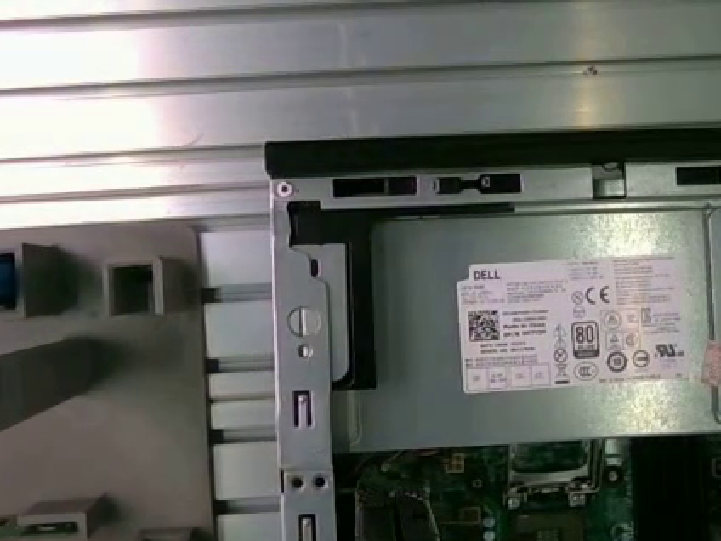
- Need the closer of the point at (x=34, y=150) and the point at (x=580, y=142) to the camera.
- The nearer to the camera, of the point at (x=34, y=150) and the point at (x=580, y=142), is the point at (x=580, y=142).
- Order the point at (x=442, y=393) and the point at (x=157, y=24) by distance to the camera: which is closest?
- Measured from the camera, the closer of the point at (x=442, y=393) and the point at (x=157, y=24) is the point at (x=442, y=393).
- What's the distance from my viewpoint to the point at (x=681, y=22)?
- The point at (x=681, y=22) sits 38.8 centimetres from the camera.
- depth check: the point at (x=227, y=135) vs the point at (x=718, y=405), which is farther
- Measured from the camera, the farther of the point at (x=227, y=135) and the point at (x=718, y=405) is the point at (x=227, y=135).
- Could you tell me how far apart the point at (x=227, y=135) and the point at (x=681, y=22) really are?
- The Euclidean distance from the point at (x=227, y=135) to the point at (x=681, y=22) measures 27.2 centimetres.
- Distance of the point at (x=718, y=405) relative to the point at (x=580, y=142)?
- Straight-line distance, the point at (x=580, y=142) to the point at (x=718, y=405): 10.1 centimetres.
